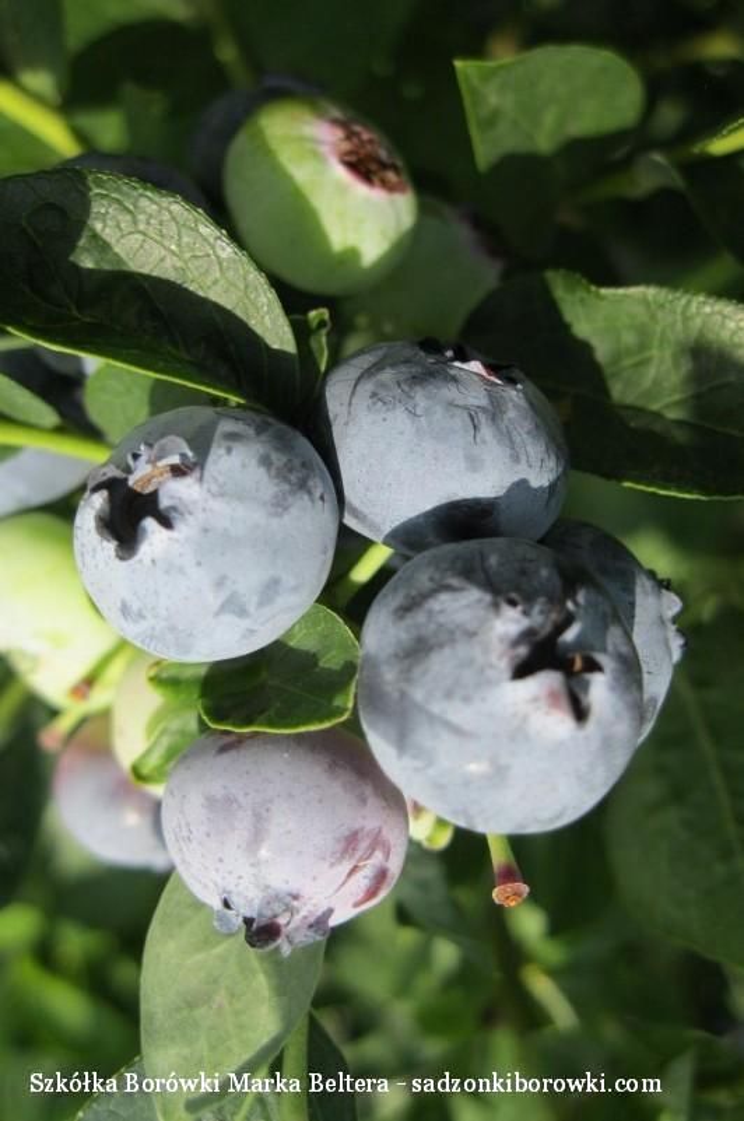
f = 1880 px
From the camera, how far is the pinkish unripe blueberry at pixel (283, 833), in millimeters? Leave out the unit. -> 115
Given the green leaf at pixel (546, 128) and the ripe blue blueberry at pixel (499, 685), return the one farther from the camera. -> green leaf
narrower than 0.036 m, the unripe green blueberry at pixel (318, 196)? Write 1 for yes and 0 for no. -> 1
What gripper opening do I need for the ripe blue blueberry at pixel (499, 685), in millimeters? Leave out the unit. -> 17
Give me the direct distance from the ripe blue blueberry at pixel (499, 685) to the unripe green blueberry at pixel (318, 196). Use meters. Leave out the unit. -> 0.046
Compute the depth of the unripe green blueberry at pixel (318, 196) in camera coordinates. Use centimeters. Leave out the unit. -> 13.3
